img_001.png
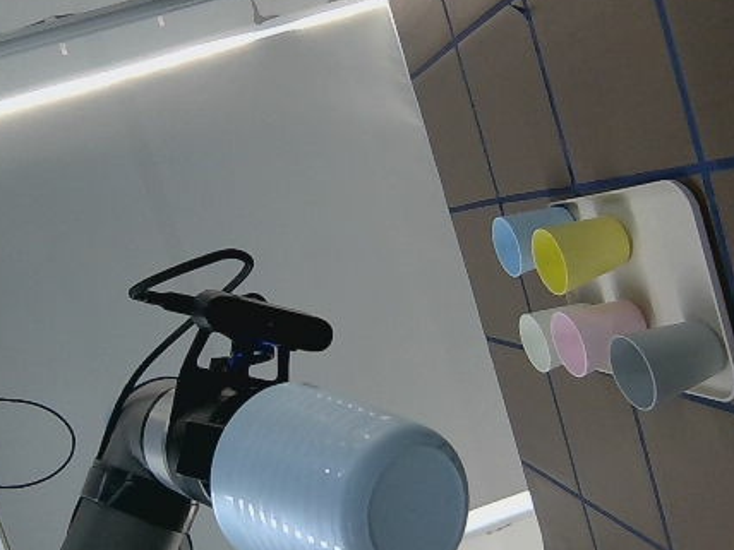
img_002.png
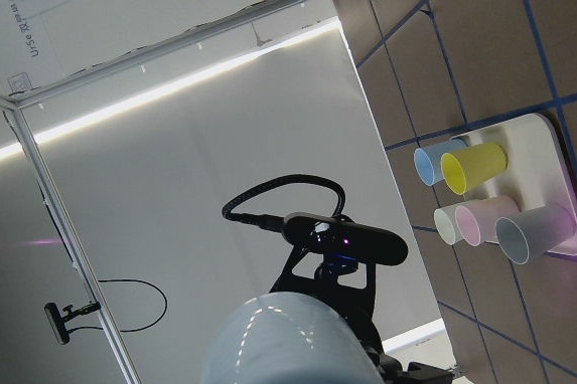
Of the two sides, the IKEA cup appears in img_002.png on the right.
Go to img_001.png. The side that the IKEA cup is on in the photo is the right.
